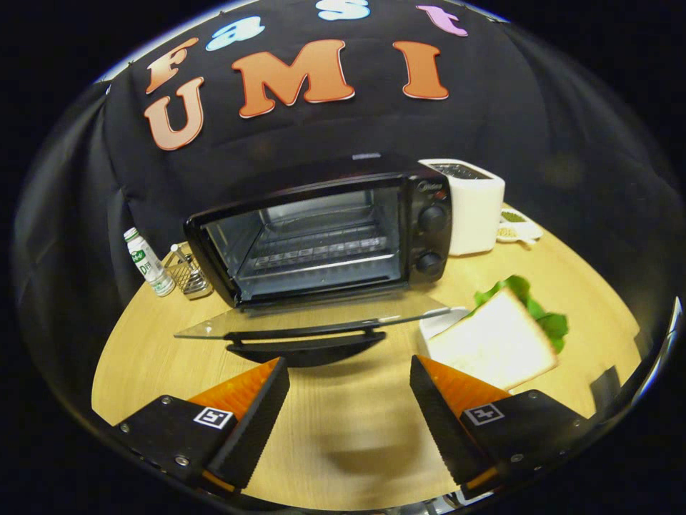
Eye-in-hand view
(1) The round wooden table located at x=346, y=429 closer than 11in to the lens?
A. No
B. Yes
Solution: B. Yes
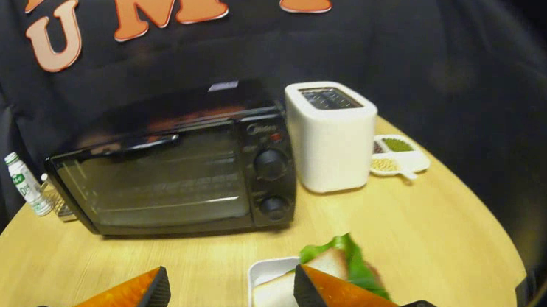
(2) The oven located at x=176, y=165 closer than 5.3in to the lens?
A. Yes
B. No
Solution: B. No
